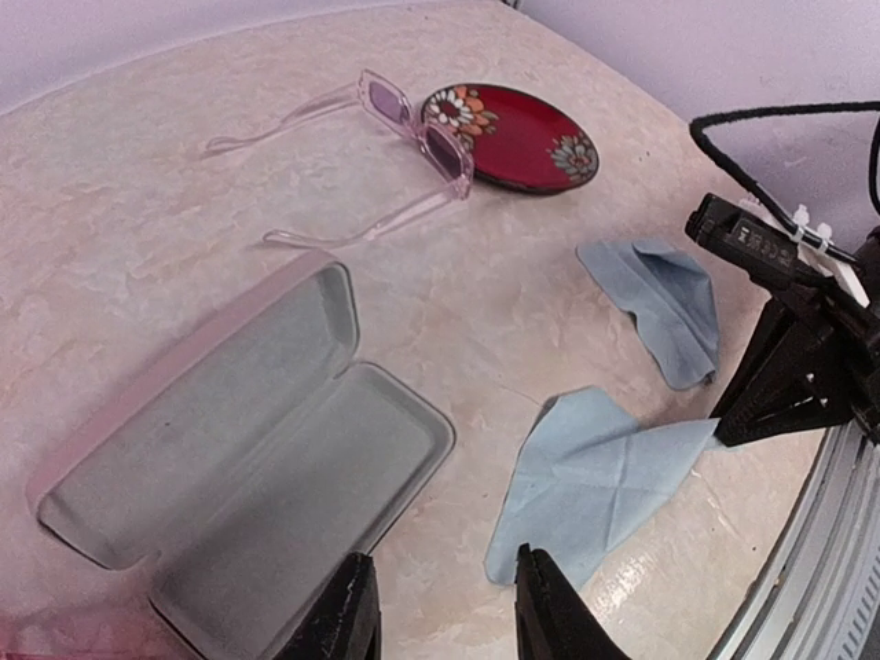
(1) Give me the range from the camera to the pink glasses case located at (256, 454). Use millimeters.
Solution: 219
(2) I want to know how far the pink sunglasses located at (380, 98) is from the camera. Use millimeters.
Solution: 375
